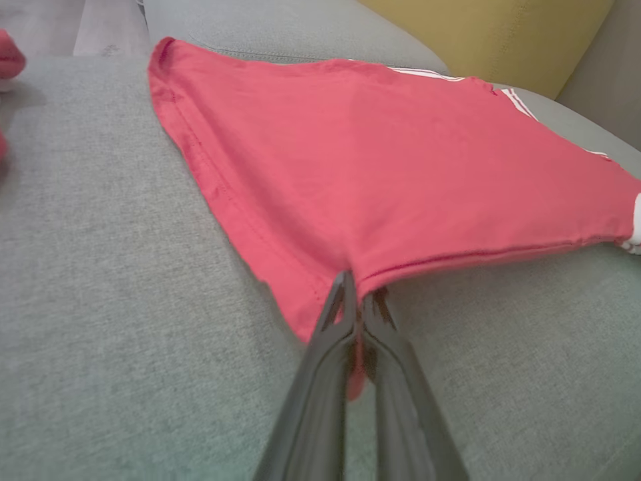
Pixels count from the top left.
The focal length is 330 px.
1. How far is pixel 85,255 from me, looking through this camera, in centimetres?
~15.3 centimeters.
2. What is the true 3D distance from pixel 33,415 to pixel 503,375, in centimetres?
~19.1 centimeters.
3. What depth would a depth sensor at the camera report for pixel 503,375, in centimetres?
~15.1 centimeters.
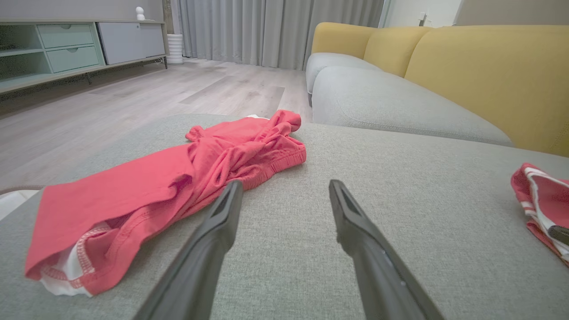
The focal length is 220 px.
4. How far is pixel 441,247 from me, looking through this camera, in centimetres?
~19.6 centimeters.
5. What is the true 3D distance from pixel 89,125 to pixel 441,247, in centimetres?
~159.8 centimeters.
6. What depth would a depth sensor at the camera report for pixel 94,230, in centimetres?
~14.6 centimeters.
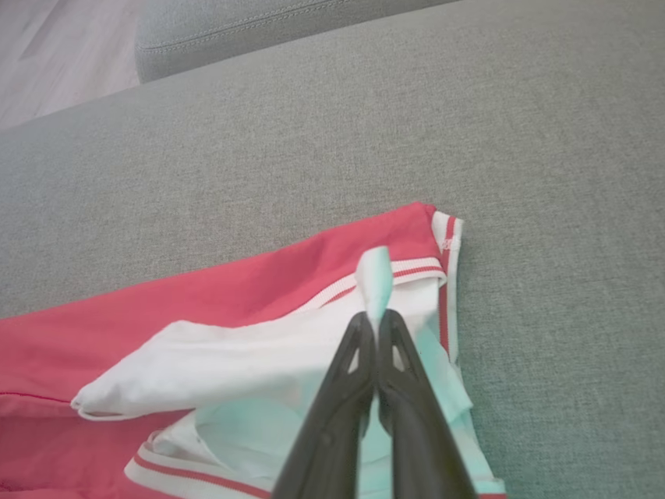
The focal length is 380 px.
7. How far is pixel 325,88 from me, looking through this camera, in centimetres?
~28.5 centimeters.
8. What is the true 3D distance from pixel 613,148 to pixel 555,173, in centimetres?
~3.6 centimeters.
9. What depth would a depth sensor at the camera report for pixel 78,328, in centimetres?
~21.1 centimeters.
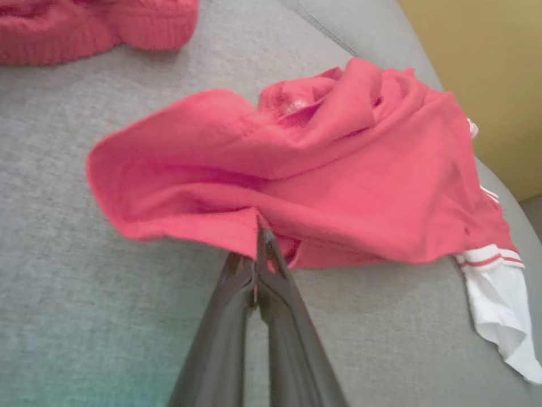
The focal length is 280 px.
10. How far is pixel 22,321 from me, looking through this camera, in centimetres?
~7.3 centimeters.
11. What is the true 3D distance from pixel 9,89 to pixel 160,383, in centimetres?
~11.9 centimeters.
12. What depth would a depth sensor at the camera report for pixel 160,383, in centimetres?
~8.8 centimeters.
